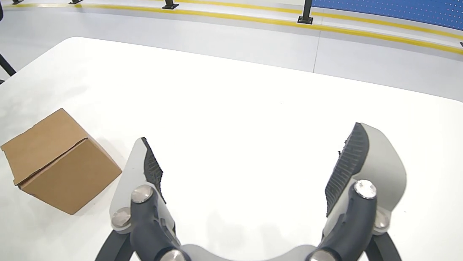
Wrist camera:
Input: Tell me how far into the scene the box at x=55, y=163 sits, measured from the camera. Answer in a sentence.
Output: The distance between the lens and the box at x=55, y=163 is 0.214 meters.
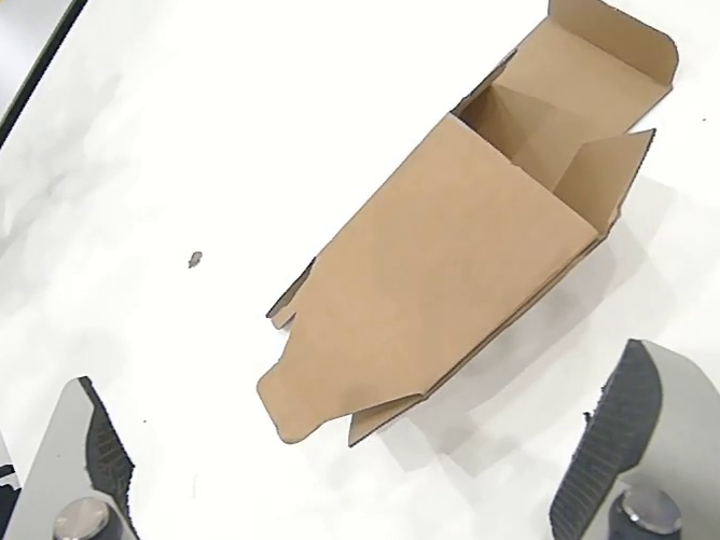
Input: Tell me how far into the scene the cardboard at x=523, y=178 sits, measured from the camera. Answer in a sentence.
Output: The distance between the lens and the cardboard at x=523, y=178 is 0.185 meters.
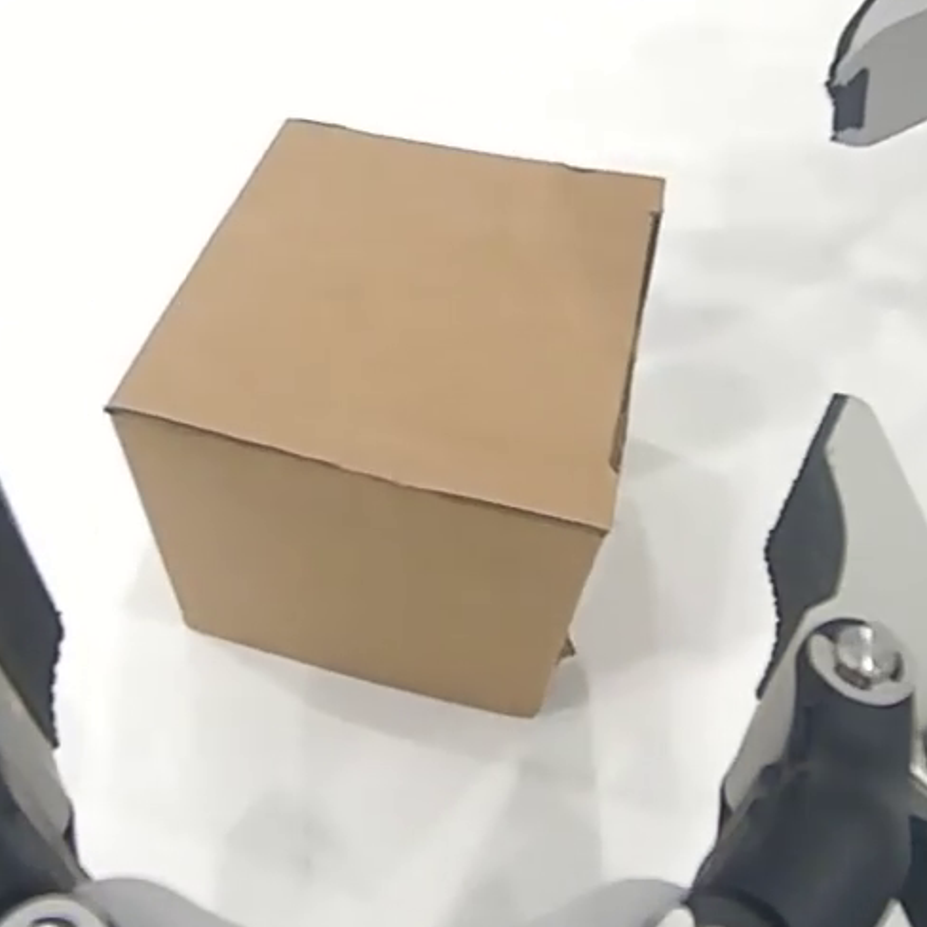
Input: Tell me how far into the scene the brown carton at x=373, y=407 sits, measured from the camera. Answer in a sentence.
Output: The distance between the lens and the brown carton at x=373, y=407 is 0.143 meters.
